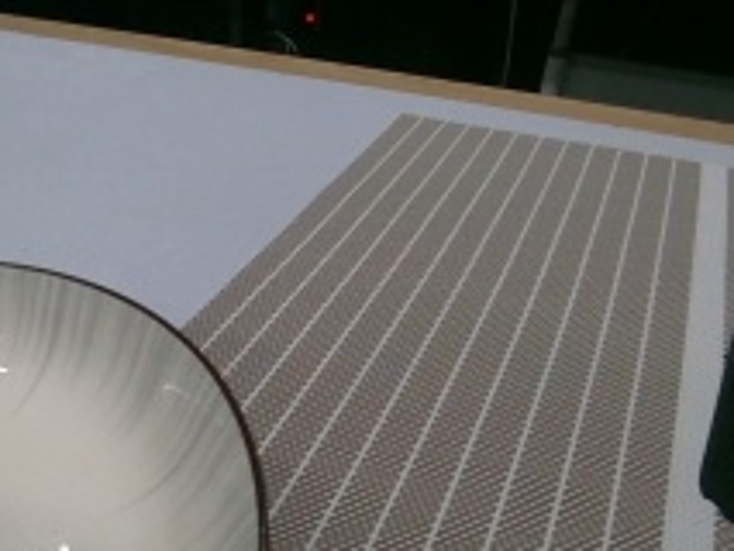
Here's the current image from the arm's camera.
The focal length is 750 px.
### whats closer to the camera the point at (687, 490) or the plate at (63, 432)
plate at (63, 432)

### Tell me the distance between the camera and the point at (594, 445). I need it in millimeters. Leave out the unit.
210

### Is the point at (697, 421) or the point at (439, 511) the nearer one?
point at (439, 511)

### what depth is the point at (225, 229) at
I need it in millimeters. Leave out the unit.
305

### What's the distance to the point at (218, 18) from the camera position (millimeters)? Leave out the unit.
1437

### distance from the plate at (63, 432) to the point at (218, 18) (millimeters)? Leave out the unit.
1387

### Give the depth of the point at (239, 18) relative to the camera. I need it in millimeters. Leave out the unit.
1471

